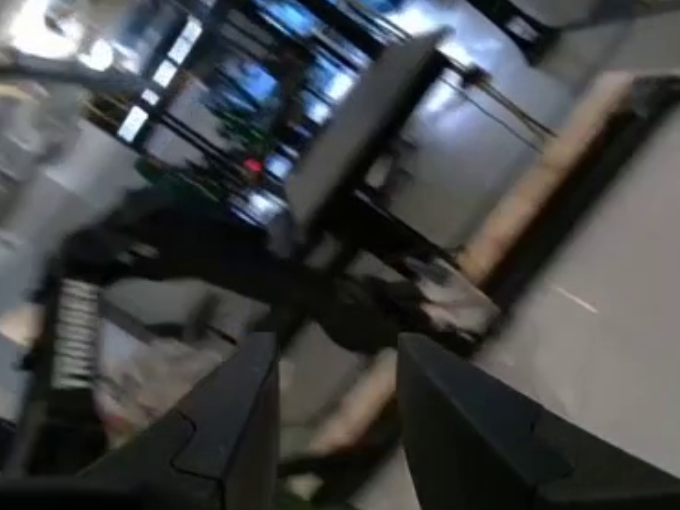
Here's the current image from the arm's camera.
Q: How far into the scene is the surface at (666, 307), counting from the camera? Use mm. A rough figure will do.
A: 499 millimetres
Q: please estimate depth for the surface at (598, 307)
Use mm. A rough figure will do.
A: 563 millimetres
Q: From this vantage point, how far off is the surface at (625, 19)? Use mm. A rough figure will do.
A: 2811 millimetres
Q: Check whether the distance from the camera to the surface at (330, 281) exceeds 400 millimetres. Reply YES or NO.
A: YES
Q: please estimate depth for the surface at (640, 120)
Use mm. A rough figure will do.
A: 654 millimetres
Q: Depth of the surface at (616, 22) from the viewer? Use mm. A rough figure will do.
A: 2874 millimetres
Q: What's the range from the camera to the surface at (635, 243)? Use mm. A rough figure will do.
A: 572 millimetres
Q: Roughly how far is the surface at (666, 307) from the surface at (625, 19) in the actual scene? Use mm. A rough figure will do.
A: 2764 millimetres
